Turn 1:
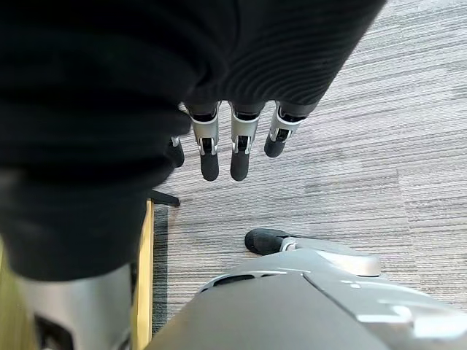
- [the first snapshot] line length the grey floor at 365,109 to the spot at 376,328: 57.5 cm
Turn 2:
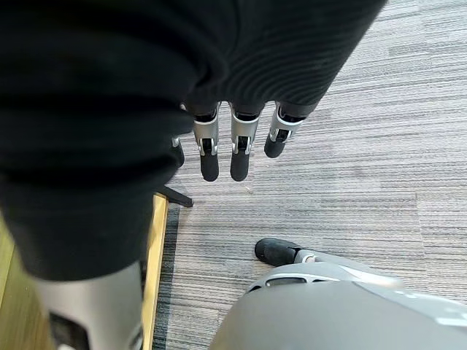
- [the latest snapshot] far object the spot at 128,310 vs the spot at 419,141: The spot at 419,141
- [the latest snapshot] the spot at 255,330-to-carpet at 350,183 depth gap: 41.6 cm
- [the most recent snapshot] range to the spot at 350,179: 52.7 cm
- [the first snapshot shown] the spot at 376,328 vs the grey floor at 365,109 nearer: The spot at 376,328
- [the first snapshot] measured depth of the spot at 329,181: 52.0 cm
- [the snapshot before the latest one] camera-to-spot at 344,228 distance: 49.3 cm
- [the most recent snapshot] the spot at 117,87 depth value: 3.9 cm
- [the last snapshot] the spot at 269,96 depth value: 7.7 cm
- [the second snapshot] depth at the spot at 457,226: 44.3 cm
